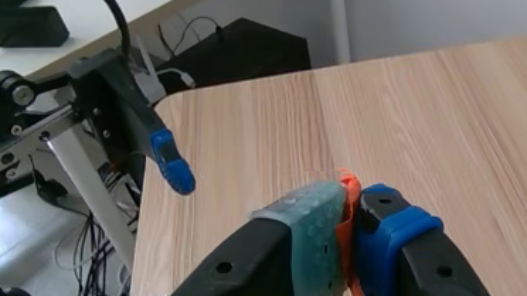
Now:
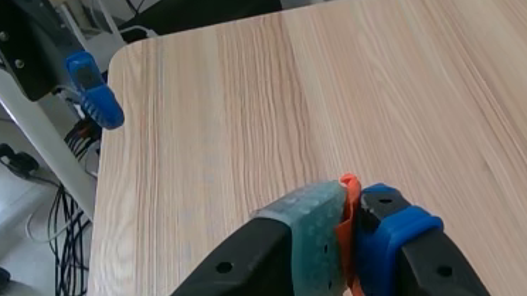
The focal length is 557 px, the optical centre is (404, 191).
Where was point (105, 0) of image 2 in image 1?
[143, 39]
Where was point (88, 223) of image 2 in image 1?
[113, 252]
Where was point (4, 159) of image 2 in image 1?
[35, 185]
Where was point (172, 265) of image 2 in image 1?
out of view
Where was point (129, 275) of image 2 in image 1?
out of view
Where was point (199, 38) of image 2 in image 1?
[235, 92]
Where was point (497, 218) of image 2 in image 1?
[506, 279]
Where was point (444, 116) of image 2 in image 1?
[460, 178]
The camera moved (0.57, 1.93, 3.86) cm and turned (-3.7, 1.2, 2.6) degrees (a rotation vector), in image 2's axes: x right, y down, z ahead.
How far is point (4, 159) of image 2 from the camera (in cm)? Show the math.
Match in image 1: (35, 185)
Lens distortion: too large to triangulate
Depth ≈ 141.2 cm
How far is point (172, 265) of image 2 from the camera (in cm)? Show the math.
Match in image 1: out of view, so can't triangulate
Depth ≈ 43.9 cm
